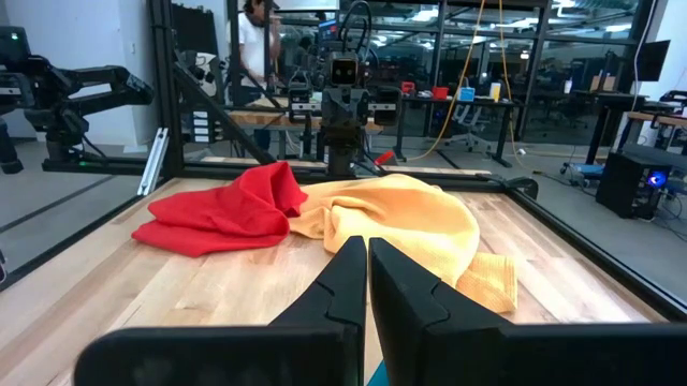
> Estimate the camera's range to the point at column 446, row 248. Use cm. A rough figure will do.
45 cm.
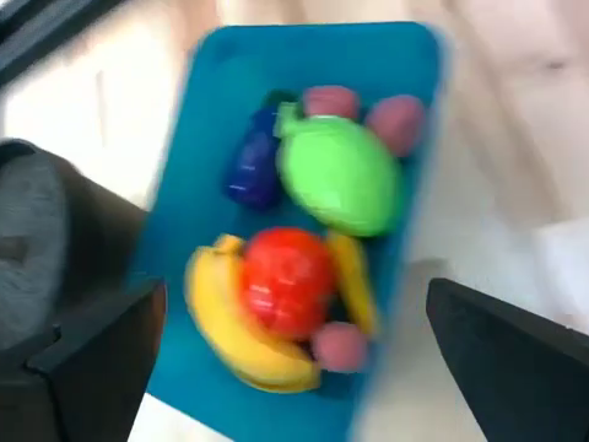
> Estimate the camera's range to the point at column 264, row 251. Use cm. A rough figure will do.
20 cm.
